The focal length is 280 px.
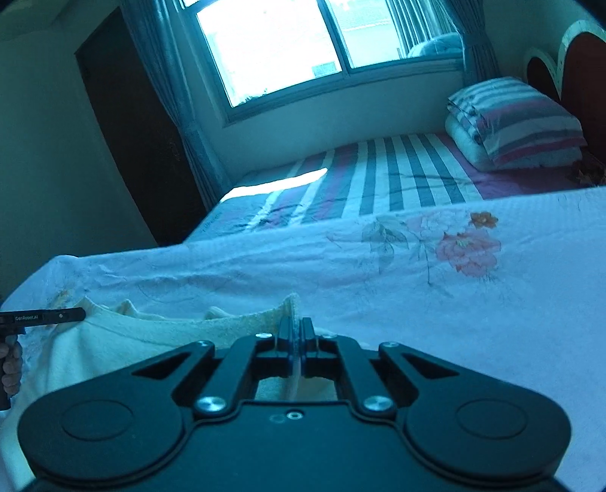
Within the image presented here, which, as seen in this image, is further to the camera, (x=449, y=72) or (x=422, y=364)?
(x=449, y=72)

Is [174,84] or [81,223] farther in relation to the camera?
[81,223]

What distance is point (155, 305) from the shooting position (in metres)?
0.296

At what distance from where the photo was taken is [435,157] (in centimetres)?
113.8

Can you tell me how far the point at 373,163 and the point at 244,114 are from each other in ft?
3.234

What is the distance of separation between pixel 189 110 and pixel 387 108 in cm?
128.9

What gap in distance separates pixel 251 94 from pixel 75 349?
1.942 meters

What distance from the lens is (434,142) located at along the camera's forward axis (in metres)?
1.306

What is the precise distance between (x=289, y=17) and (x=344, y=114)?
78.1 cm

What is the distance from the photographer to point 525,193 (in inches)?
27.31

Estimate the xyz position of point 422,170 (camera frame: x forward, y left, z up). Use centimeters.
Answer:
(105.9, -52.0, 36.3)

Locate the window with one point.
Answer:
(303, 42)

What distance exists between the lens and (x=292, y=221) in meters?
1.031

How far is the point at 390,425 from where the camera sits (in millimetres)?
50

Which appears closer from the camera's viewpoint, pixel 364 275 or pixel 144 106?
pixel 364 275

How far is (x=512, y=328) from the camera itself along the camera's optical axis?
14.0 centimetres

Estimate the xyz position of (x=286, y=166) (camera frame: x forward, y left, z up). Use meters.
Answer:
(1.764, 0.075, 0.590)

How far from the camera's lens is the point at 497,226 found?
216 mm
